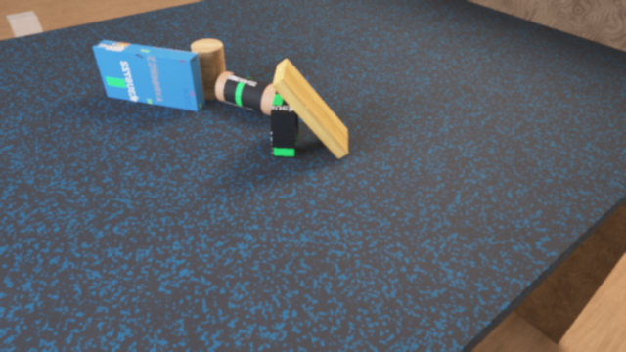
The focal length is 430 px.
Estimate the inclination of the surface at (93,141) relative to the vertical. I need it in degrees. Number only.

90

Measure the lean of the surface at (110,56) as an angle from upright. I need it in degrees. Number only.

0

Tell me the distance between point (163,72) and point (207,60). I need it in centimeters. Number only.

7.1

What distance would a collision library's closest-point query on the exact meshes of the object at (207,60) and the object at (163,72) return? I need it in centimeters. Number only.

1.1

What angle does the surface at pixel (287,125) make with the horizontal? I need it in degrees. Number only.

90

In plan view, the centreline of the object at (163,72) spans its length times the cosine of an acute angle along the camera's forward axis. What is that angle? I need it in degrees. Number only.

77

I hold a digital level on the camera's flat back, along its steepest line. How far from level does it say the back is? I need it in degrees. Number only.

51

